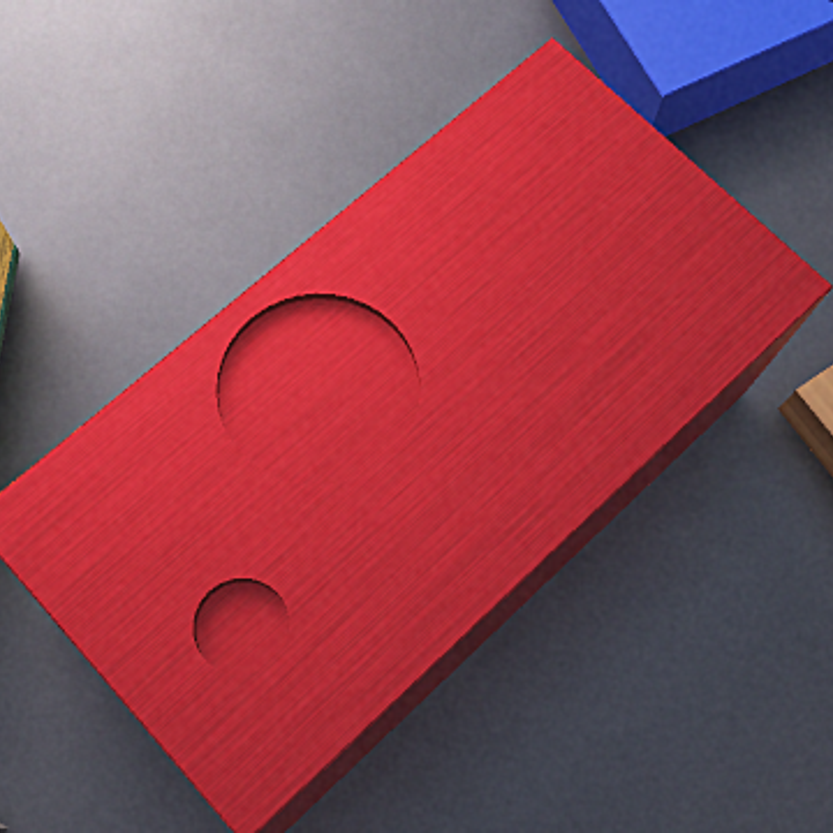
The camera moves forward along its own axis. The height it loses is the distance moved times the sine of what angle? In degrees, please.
72 deg
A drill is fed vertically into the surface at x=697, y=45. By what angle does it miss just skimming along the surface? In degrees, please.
90 deg
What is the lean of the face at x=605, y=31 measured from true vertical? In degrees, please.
1 deg
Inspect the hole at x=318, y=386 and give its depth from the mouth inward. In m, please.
0.003 m
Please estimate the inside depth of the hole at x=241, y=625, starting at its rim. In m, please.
0.004 m
